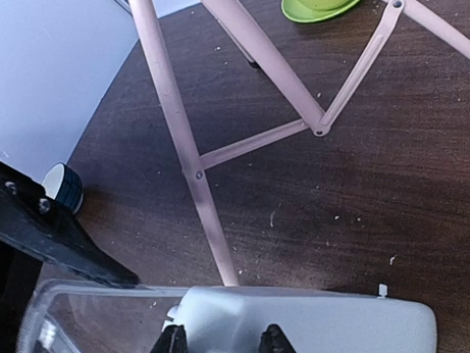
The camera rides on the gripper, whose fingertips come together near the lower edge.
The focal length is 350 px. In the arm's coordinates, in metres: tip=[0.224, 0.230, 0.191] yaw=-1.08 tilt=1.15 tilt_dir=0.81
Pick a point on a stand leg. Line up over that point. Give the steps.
Stand leg: pixel (150, 35)
Where the gripper would land: (223, 340)
Error right in the image ≈ -0.033 m
Error up in the image ≈ 0.153 m
Image right, in the arm's axes = (cos(yaw), sin(yaw)) = (cos(-1.08), sin(-1.08)) = (0.471, -0.882)
Image up, in the arm's axes = (-sin(yaw), cos(yaw)) = (0.882, 0.471)
Move = error right × image right + error up × image up = -0.033 × (0.471, -0.882) + 0.153 × (0.882, 0.471) = (0.119, 0.101) m
Target = tip + move = (0.224, 0.230) + (0.119, 0.101) = (0.343, 0.331) m
Length of the move = √(0.119² + 0.101²) = 0.156 m
Already lined up (within 0.02 m)? 0.156 ≥ 0.02, so no
